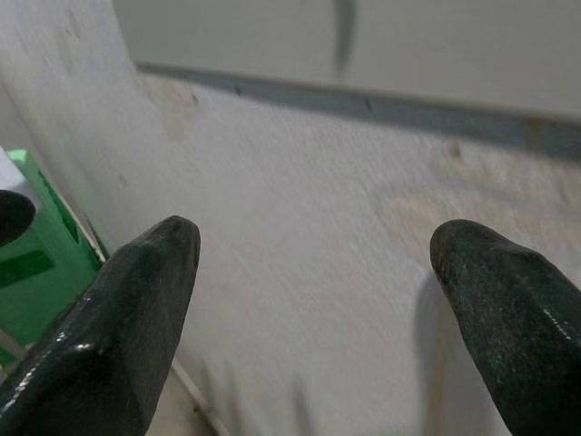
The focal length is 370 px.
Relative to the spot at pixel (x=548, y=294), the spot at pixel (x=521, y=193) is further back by 3 centimeters.
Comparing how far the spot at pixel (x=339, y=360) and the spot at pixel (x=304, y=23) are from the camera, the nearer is the spot at pixel (x=304, y=23).
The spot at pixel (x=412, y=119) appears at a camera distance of 11 centimeters.
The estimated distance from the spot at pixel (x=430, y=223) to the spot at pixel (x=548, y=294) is 6 centimeters.
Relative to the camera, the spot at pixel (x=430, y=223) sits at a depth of 13 centimeters.
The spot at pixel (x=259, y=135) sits 18 centimeters from the camera.
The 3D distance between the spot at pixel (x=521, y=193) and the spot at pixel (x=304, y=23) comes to 9 centimeters.
